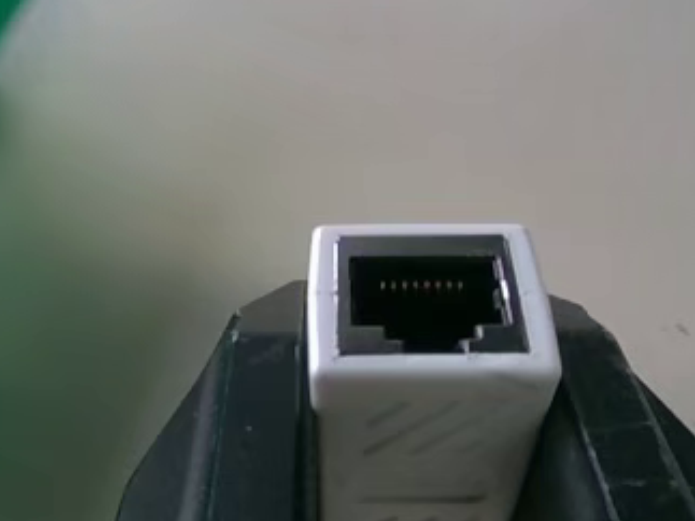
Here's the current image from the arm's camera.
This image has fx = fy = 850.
Need depth of the surface at (573,341) from the camera. Answer: 7.5 cm
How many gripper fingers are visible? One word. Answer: Two
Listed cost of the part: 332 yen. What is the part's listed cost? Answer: 332 yen
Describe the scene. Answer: A white plastic piece with a rectangular socket in its end is held between two dark gripper fingers. A row of small metal contacts shows inside the socket. The background is a plain, pale surface, with a blurry green area on the left.
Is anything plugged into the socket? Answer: No, the socket is empty.
Would you say the white coupler at (422,373) sits under 5 cm away from the camera? (yes/no) Answer: No
